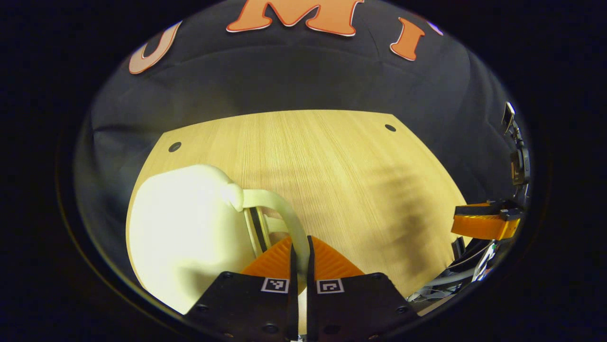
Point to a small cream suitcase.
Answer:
[189, 232]

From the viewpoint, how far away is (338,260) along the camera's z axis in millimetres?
99

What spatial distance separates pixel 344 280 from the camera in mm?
68

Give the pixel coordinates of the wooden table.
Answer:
(342, 166)

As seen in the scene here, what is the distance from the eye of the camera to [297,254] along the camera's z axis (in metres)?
0.108

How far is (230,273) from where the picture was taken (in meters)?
0.068
